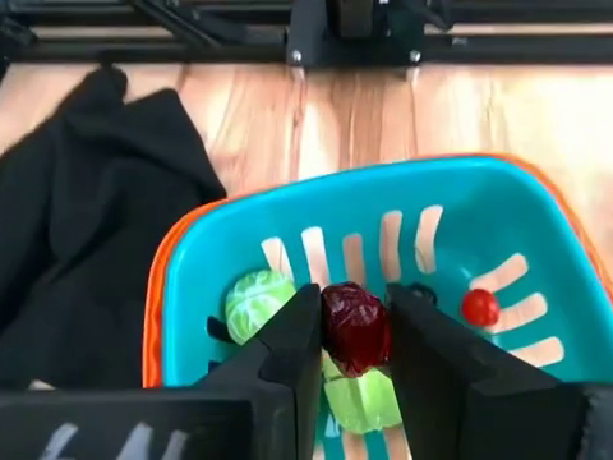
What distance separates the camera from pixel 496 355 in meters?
0.066

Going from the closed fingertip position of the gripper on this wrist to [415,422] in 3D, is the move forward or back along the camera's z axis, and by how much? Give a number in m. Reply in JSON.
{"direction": "back", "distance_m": 0.030}

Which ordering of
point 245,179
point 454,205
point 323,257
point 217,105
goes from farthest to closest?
point 217,105 → point 245,179 → point 323,257 → point 454,205

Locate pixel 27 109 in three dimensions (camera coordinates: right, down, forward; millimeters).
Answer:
(-273, -118, 411)

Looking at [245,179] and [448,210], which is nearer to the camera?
[448,210]

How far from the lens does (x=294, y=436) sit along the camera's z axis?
62 millimetres

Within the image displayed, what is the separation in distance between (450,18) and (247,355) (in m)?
0.422

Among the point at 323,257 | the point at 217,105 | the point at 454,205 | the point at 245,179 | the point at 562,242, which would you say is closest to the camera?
the point at 562,242

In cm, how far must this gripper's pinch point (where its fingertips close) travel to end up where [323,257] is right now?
18.1

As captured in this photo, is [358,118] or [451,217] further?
[358,118]

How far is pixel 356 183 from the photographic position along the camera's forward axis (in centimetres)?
22.7

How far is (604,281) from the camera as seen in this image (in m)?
0.207

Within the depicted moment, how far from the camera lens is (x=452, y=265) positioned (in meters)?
0.298

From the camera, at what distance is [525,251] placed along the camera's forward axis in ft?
0.813

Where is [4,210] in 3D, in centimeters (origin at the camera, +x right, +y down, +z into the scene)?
(-22.2, -1.5, 31.0)

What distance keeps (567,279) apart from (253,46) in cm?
32.6

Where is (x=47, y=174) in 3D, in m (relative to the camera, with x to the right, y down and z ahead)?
(-0.193, -0.041, 0.313)

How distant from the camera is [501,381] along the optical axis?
0.058m

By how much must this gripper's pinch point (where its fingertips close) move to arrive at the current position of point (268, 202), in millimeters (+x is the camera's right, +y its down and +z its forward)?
(-34, -34, 119)

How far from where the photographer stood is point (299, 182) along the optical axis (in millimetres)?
228

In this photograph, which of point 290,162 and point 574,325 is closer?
point 574,325

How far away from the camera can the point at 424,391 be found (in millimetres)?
74

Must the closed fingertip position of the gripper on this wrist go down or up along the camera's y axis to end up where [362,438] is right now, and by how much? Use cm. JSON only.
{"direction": "down", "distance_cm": 11.2}

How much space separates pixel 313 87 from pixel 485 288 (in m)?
0.235

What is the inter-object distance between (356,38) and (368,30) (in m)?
0.013

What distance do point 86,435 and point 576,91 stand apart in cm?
44.3
